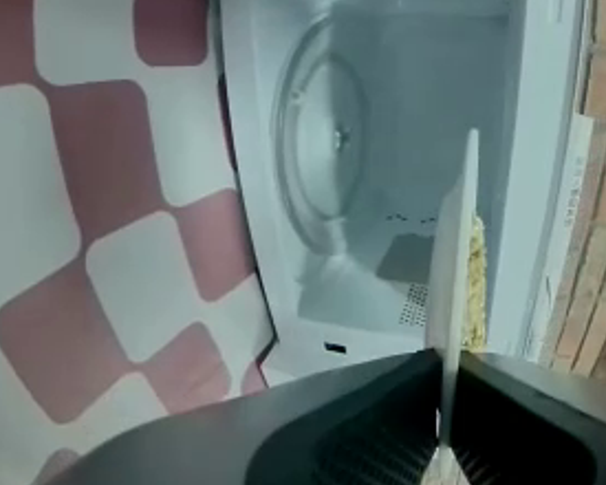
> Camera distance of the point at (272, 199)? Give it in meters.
~0.277 m
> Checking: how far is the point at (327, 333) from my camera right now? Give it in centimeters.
~31.1 cm
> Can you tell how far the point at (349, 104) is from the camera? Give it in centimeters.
~35.7 cm
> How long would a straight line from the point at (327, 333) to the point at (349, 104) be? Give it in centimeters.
~24.2 cm
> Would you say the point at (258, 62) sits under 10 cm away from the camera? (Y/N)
N
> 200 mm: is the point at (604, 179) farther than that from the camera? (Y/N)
Y
